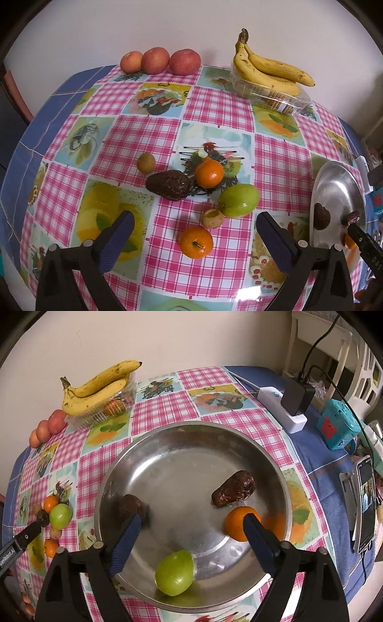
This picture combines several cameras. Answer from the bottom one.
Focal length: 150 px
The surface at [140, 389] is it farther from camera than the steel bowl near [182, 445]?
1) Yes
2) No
1) Yes
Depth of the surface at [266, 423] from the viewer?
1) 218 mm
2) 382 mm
1) 218 mm
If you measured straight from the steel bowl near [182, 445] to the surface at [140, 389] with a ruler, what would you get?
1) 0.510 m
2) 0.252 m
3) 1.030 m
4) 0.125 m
2) 0.252 m
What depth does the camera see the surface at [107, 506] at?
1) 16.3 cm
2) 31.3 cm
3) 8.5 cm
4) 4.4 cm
1) 16.3 cm
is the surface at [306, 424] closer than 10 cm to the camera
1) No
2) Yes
1) No
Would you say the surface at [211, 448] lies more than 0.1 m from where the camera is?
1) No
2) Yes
2) Yes
